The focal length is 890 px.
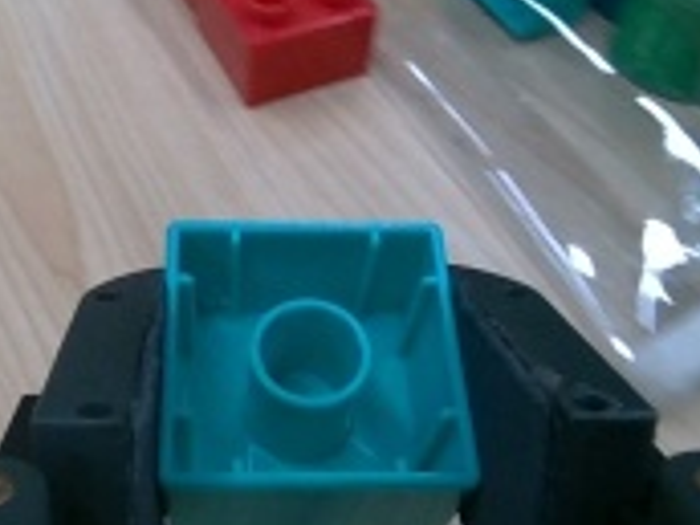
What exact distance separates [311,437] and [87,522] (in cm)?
2.7

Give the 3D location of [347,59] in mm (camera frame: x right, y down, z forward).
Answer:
(-1, -46, 203)

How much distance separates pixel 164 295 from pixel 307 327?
0.62 inches

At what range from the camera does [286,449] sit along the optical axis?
0.091m

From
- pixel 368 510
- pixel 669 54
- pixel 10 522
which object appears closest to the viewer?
pixel 10 522

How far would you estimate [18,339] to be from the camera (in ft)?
0.518

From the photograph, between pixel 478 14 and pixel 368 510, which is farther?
pixel 478 14

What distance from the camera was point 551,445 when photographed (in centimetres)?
7.5

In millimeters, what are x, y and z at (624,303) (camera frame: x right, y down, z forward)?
(53, 8, 181)

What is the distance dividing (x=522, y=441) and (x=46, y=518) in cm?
4.1

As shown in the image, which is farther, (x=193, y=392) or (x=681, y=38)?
(x=681, y=38)

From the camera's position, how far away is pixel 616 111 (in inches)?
8.41

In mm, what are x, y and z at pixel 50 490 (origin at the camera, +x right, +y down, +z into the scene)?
(-24, 18, 68)

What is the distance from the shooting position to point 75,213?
0.579ft

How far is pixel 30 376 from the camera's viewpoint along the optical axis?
0.154 meters

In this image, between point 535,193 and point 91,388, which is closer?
point 91,388

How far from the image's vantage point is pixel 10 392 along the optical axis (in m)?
0.151

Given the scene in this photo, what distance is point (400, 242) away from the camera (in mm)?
100

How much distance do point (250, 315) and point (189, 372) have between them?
0.014 metres

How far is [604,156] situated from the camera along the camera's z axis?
20.4 centimetres

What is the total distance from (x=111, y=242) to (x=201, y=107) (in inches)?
1.65

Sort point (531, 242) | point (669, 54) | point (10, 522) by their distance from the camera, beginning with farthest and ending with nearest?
point (669, 54)
point (531, 242)
point (10, 522)

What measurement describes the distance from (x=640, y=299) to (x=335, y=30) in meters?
0.084
